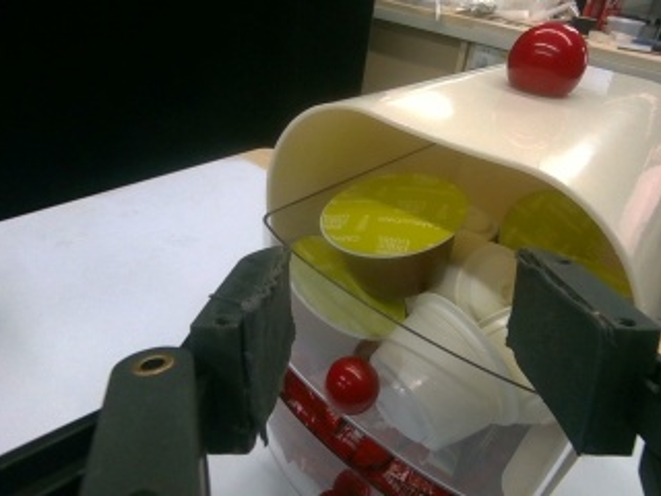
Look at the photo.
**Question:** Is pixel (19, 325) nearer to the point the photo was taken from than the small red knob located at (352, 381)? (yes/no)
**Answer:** no

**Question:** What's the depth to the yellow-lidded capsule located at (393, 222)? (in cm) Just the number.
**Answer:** 15.7

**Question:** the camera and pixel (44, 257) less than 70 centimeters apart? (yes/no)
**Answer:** yes

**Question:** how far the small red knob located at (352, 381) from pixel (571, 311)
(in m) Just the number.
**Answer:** 0.074

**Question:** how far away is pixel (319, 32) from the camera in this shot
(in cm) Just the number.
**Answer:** 119.0

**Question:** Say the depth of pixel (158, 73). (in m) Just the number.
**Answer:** 0.918

